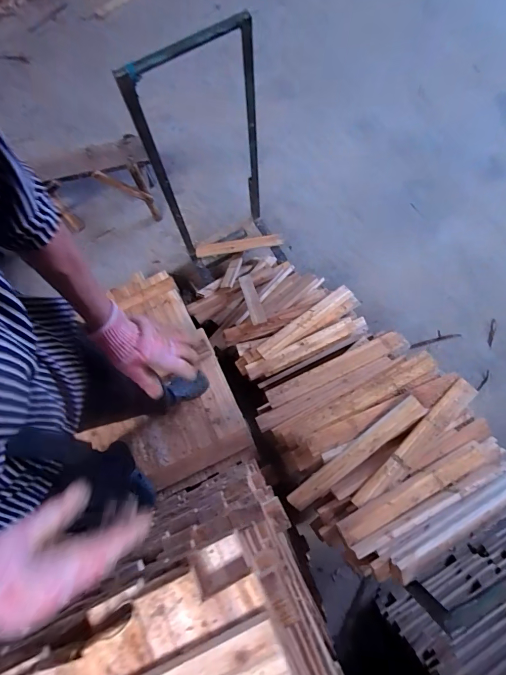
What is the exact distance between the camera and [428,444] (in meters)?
1.07

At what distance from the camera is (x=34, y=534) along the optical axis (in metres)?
0.32

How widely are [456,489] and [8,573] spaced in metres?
1.09

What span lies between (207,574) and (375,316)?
194.0 cm

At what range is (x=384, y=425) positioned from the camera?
105.3cm

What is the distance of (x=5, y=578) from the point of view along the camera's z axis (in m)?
0.30

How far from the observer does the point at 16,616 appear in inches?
11.88

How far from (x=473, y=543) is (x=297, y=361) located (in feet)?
4.15

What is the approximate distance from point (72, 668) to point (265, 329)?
51.17 inches

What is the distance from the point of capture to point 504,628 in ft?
4.29

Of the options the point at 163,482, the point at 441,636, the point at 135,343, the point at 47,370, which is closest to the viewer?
the point at 47,370

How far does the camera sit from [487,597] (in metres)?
1.42

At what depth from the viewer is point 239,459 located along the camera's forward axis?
119.0 centimetres

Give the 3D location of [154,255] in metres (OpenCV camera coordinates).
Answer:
(-0.612, -0.510, 2.269)

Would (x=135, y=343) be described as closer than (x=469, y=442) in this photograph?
Yes

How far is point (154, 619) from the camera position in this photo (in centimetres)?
37.7

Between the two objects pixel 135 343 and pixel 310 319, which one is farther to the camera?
pixel 310 319

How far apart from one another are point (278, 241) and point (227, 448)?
4.269 feet

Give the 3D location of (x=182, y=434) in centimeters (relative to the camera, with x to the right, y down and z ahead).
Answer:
(-23.7, 32.8, 123.2)

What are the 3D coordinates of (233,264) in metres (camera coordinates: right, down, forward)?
(-0.109, -0.416, 2.079)

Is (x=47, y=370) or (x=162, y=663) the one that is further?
(x=47, y=370)

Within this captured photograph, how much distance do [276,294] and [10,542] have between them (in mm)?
1595

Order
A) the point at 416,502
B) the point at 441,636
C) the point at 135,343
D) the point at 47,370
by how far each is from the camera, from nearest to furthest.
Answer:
the point at 47,370 < the point at 135,343 < the point at 416,502 < the point at 441,636
